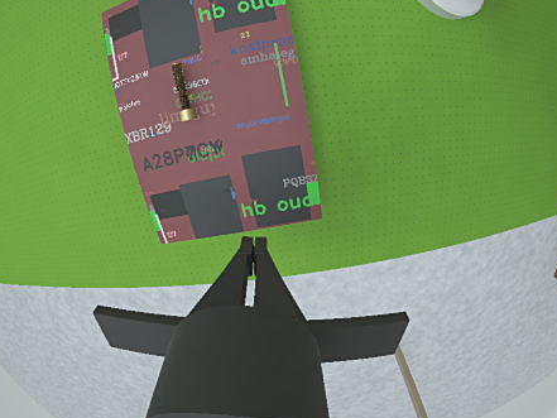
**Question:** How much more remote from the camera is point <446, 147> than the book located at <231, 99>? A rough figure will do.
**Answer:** ~2 inches

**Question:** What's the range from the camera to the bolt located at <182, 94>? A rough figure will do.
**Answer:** ~7 inches

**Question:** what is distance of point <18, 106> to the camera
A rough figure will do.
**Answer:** ~8 inches

